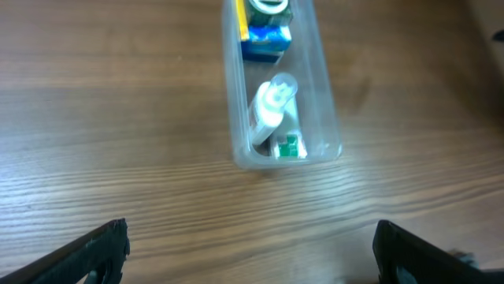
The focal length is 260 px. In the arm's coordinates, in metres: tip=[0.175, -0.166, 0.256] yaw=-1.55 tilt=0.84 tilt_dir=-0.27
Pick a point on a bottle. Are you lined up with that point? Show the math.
Bottle: at (277, 91)
Spot straight below the gripper: (188, 231)
Error right in the image ≈ 0.072 m
Error up in the image ≈ 0.149 m
Image right, in the arm's axes = (cos(yaw), sin(yaw)) = (cos(-1.55), sin(-1.55)) = (0.021, -1.000)
Image up, in the arm's axes = (-sin(yaw), cos(yaw)) = (1.000, 0.021)
Move = error right × image right + error up × image up = 0.072 × (0.021, -1.000) + 0.149 × (1.000, 0.021) = (0.151, -0.069) m
Goal = tip + move = (0.175, -0.166) + (0.151, -0.069) = (0.326, -0.235) m
Distance to move = √(0.151² + (-0.069)²) = 0.166 m
Lined up (within 0.02 m)? 0.166 ≥ 0.02, so no
